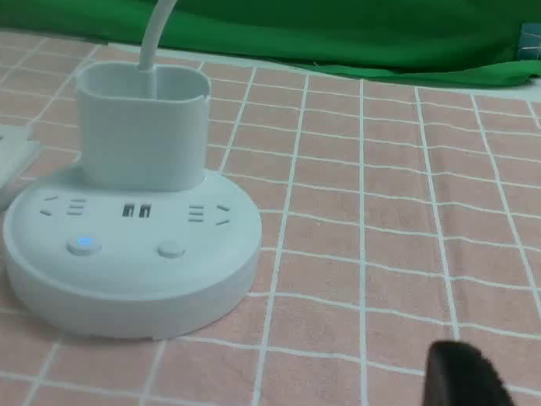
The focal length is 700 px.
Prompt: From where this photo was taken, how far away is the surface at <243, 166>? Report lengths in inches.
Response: 19.2

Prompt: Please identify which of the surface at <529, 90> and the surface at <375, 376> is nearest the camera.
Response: surface at <375, 376>

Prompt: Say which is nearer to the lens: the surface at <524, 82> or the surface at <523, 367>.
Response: surface at <523, 367>

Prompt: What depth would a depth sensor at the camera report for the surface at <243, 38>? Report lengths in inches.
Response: 25.7

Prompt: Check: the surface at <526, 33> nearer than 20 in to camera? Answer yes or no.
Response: no

